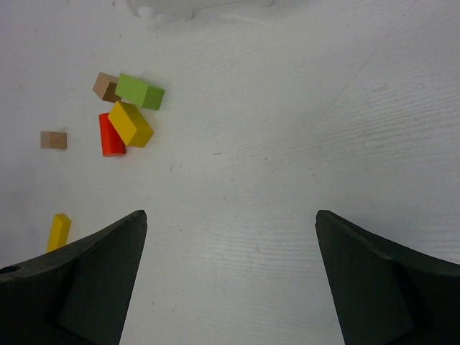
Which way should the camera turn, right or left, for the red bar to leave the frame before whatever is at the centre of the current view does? right
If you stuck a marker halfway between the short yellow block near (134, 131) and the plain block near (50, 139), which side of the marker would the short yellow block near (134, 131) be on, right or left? right
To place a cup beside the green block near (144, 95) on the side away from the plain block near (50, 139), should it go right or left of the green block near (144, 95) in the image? right
